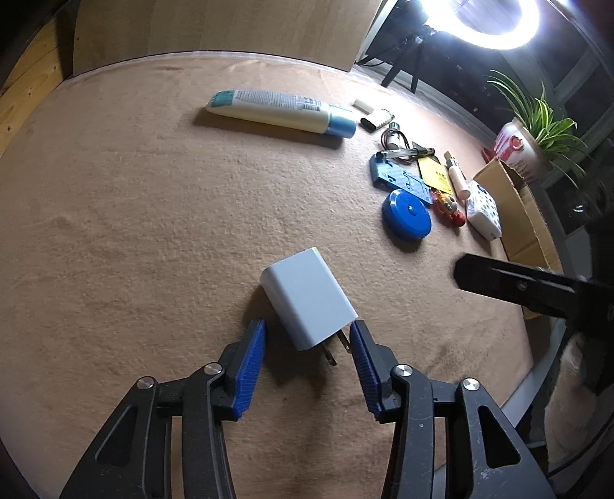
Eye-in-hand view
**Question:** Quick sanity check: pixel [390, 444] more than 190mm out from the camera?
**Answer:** no

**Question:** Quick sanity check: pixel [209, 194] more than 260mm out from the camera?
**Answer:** no

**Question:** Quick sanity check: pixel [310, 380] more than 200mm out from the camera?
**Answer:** no

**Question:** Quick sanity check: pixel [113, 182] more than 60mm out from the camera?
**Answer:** yes

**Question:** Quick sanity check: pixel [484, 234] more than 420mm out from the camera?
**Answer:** no

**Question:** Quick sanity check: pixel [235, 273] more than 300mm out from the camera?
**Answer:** no

